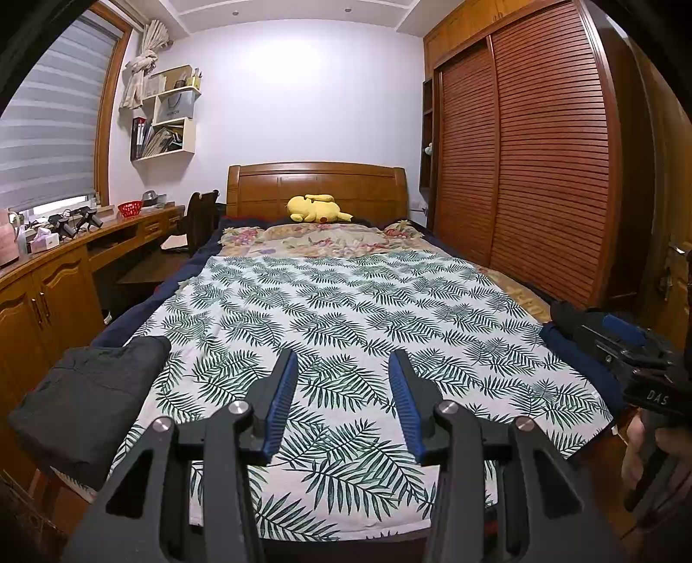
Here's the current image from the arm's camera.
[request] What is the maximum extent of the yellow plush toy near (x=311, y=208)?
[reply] 0.38 m
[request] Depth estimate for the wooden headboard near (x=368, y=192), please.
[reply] 2.03 m
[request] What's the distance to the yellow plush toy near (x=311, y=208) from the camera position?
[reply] 1.81 m
